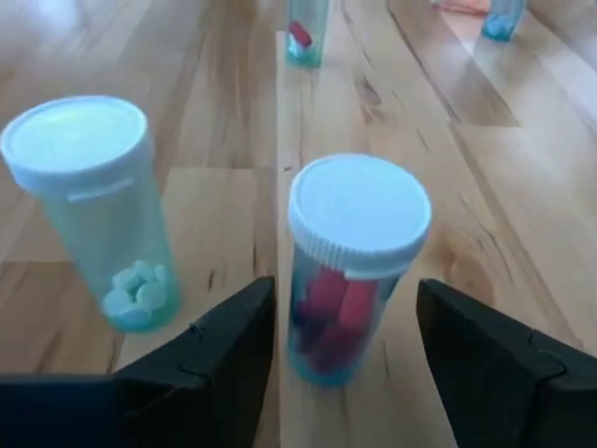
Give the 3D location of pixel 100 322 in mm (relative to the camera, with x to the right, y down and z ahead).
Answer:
(-58, 29, 120)

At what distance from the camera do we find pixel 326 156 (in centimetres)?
18.5

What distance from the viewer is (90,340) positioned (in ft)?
0.381

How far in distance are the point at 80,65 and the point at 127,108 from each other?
16.8 cm

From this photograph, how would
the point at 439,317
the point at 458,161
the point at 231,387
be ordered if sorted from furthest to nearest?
1. the point at 458,161
2. the point at 439,317
3. the point at 231,387

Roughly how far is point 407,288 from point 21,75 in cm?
21.4

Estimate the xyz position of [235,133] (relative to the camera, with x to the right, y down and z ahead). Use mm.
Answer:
(-29, -41, 188)

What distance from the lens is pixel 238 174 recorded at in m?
0.169

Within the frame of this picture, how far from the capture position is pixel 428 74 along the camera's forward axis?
0.803ft

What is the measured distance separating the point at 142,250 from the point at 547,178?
177mm

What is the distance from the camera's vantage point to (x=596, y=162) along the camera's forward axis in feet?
0.636

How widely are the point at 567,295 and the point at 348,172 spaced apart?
0.363 feet

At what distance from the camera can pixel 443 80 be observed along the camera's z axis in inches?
9.49

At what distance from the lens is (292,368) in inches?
4.47

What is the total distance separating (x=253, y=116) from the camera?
198 mm

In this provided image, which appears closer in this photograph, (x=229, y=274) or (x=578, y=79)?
(x=229, y=274)

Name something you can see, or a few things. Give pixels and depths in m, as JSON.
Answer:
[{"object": "red-filled bottle", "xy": [352, 266], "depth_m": 0.069}, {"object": "teal bottle", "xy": [92, 205], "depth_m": 0.079}]
